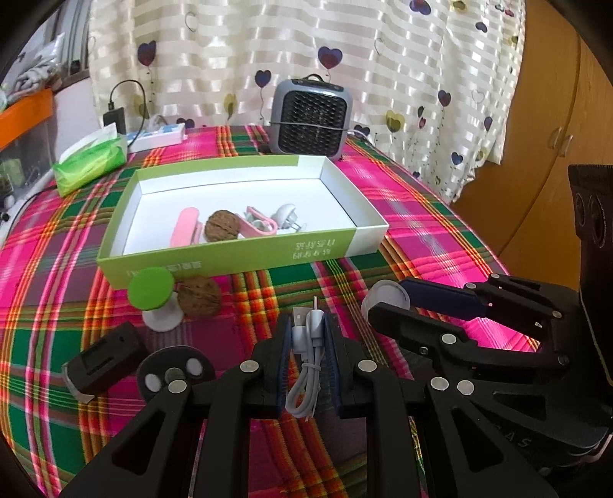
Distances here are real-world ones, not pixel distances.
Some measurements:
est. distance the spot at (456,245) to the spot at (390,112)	523mm
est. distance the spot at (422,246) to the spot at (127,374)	297mm
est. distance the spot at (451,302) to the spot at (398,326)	41mm
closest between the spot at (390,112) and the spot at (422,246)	The spot at (422,246)
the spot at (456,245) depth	268mm
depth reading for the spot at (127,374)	101mm
